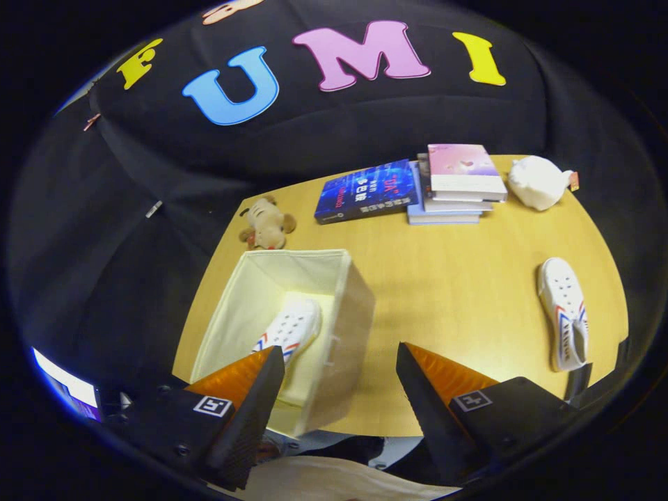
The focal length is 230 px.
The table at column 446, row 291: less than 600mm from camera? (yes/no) Yes
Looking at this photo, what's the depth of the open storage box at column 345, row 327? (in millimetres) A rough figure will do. 261
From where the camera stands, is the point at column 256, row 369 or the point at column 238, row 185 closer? point at column 256, row 369
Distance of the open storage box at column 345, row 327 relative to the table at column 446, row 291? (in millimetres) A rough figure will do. 213
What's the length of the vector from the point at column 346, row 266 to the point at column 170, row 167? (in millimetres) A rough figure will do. 1045
